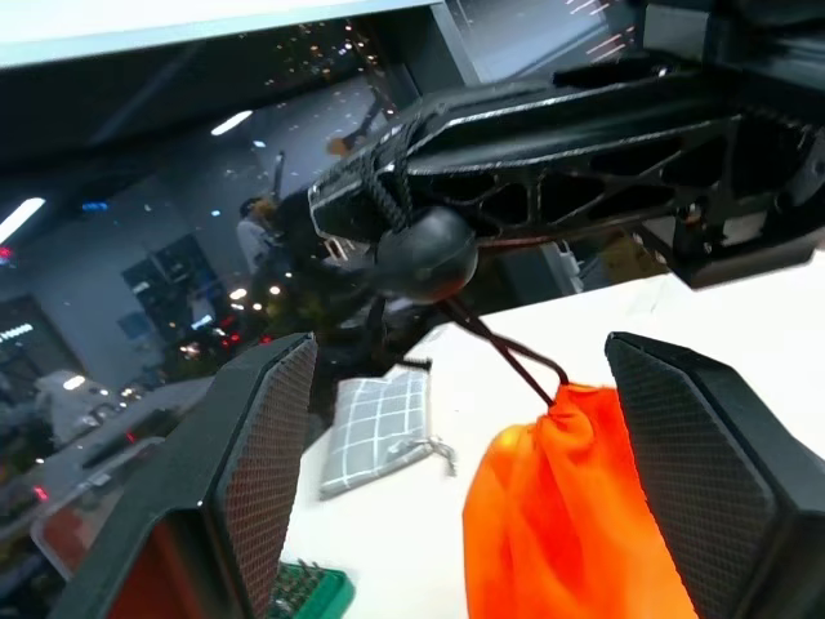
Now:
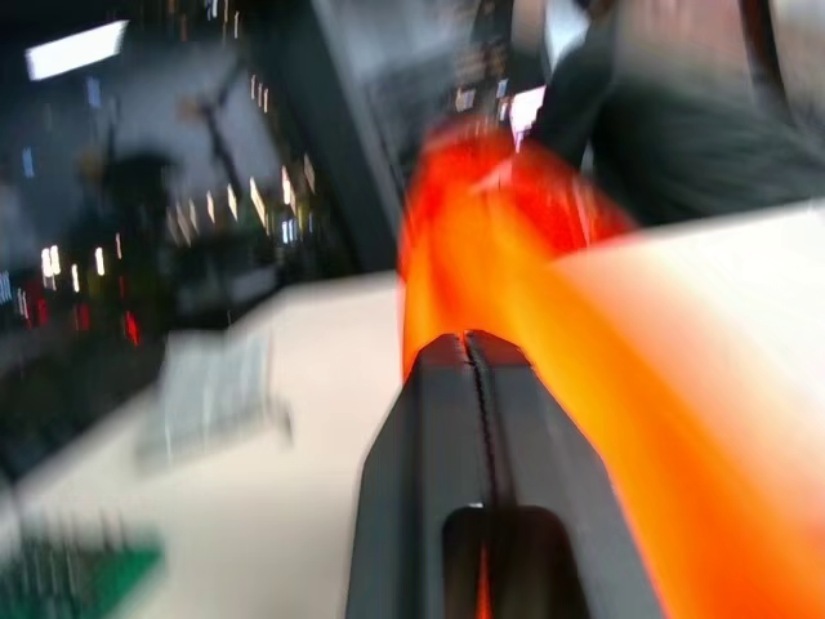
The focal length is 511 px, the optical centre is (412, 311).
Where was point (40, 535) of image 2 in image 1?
hidden
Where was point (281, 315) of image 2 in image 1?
[436, 342]
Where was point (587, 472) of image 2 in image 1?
on the gripper
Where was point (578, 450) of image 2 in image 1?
on the gripper
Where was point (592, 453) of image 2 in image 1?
on the gripper
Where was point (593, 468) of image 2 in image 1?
on the gripper
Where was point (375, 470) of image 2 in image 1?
on the gripper
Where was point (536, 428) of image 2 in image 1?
on the gripper
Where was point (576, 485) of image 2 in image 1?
on the gripper
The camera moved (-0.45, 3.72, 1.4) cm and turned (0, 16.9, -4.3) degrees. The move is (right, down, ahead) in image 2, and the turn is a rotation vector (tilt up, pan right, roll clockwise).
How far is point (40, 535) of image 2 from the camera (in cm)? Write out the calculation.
In image 1: hidden, so can't triangulate
Depth by eye ≈ 35.1 cm
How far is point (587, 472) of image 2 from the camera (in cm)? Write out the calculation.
In image 1: it moves with the camera, so can't triangulate
Depth by eye ≈ 6.2 cm
